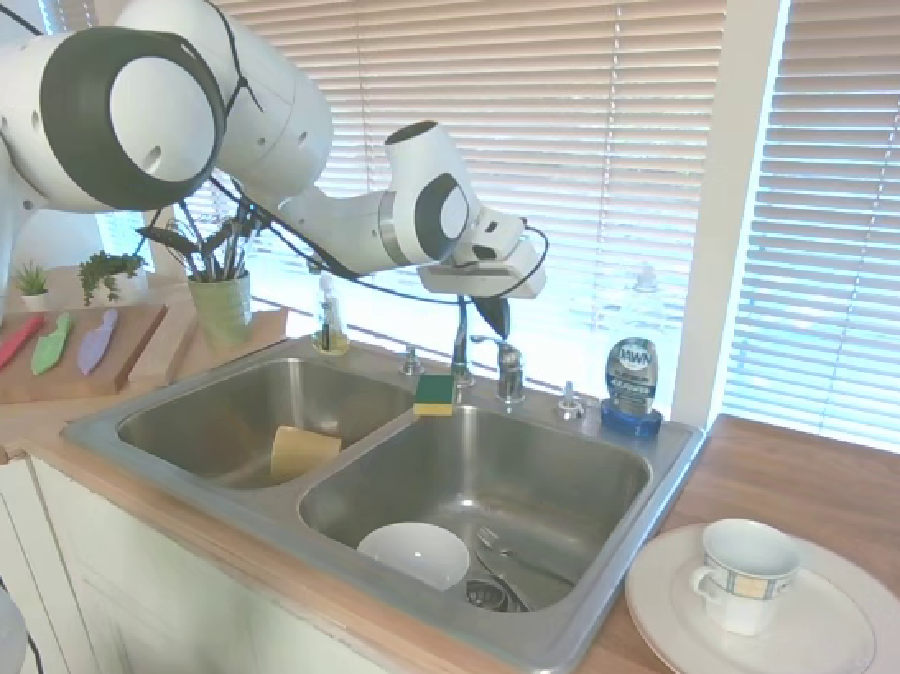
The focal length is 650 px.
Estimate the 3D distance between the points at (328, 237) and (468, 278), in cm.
22.6
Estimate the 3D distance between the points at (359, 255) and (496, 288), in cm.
21.1
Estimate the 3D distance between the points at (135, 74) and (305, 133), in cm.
18.9
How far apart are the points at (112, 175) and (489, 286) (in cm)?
58.0
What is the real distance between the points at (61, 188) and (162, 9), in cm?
15.0
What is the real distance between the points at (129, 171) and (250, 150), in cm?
16.0
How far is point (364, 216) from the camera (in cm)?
74.4
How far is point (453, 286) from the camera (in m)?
0.93
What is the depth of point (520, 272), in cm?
82.2
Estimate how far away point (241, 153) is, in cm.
51.3
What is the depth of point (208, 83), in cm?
40.4
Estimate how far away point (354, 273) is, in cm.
79.6
